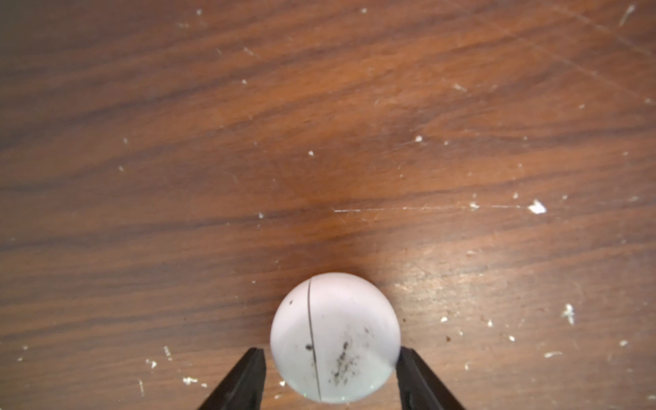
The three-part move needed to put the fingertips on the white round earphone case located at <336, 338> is 0.003 m right, 0.020 m up and 0.010 m back.
